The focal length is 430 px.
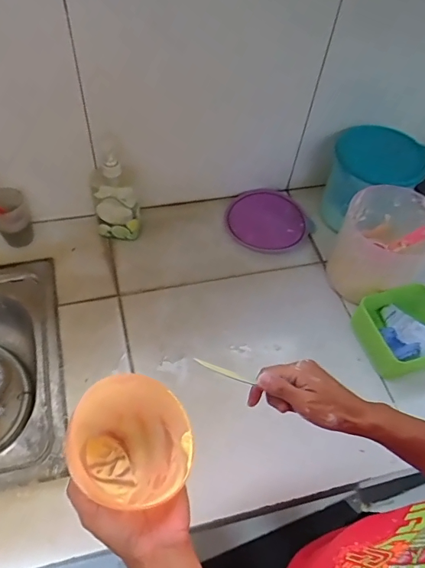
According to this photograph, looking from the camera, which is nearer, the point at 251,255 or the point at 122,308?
the point at 122,308

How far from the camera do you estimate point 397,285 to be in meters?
0.743

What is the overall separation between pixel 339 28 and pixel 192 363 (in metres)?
0.607

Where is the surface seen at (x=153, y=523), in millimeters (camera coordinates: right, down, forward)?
(-52, 208, 355)

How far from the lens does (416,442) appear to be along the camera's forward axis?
441 mm

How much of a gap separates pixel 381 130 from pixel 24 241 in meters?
0.710

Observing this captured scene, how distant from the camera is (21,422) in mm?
711

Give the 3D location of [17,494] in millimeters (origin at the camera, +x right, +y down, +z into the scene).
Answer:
(-267, 287, 558)

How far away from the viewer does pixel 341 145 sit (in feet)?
2.676

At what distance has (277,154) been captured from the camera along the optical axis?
1015 millimetres

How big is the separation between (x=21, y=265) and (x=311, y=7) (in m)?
0.647

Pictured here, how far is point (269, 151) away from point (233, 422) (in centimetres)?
62.4

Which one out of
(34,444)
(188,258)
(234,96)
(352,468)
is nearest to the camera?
(34,444)

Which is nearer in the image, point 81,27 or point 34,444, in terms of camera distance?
point 34,444

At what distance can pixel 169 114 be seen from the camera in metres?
0.938

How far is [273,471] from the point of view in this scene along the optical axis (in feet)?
2.251

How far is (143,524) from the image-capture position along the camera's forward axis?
35.4 centimetres

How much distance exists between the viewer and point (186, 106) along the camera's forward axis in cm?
91.4

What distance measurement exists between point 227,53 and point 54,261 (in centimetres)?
48.5

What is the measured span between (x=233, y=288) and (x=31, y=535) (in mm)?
506

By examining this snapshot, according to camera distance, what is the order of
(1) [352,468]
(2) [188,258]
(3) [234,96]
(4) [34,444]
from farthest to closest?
(3) [234,96] → (2) [188,258] → (1) [352,468] → (4) [34,444]

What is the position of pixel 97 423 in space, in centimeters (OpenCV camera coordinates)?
(-11.8, 14.3, 42.6)

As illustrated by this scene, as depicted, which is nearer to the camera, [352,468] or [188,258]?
[352,468]
